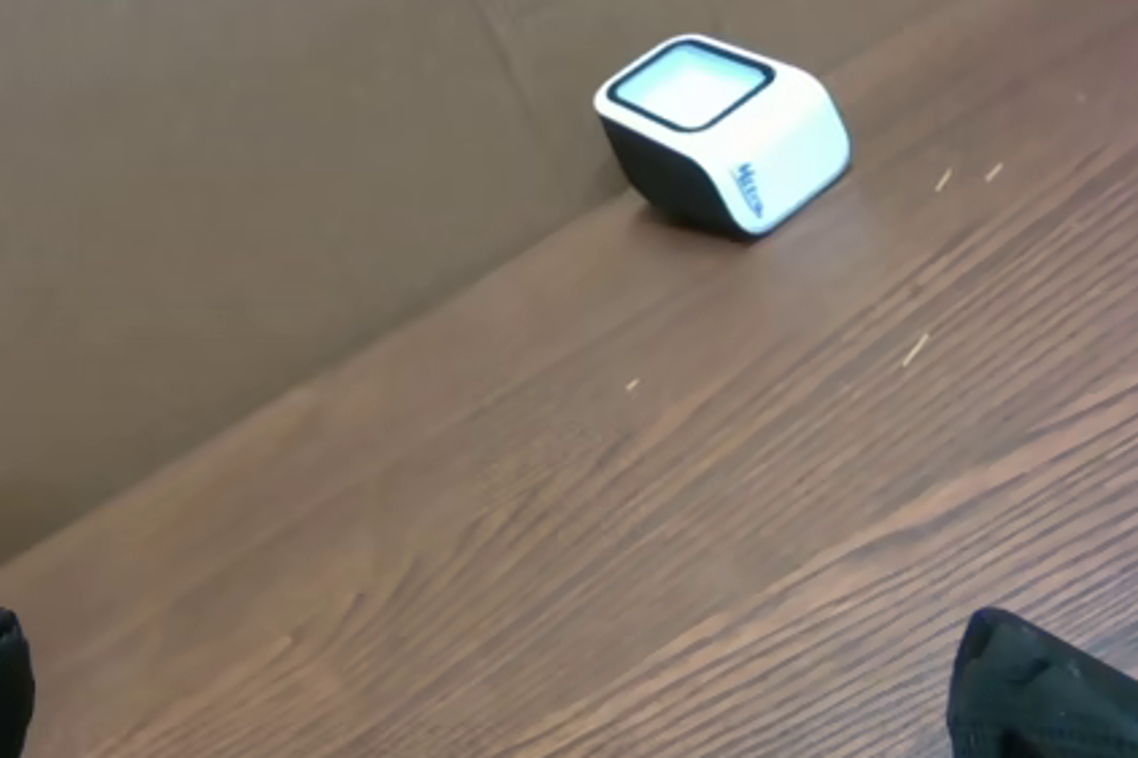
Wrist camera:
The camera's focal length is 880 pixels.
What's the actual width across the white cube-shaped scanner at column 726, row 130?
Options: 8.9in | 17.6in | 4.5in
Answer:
4.5in
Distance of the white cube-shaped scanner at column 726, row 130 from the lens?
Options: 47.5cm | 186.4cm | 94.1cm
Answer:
47.5cm
